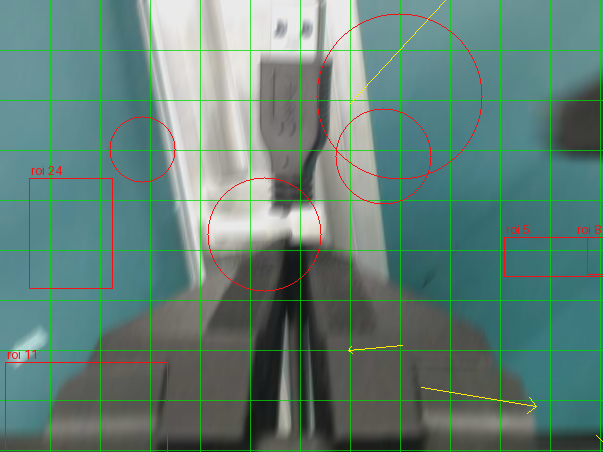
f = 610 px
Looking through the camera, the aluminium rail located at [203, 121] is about 17.2 cm away.
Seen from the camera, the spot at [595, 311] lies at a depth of 26.3 cm.
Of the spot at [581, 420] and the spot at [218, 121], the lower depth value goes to the spot at [218, 121].
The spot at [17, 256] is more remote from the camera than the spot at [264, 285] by 7.5 cm.
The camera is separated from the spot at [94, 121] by 18.7 cm.
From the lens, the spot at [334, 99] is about 17.7 cm away.
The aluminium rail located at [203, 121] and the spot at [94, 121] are 3.8 cm apart.
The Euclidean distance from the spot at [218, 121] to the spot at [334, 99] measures 3.4 cm.
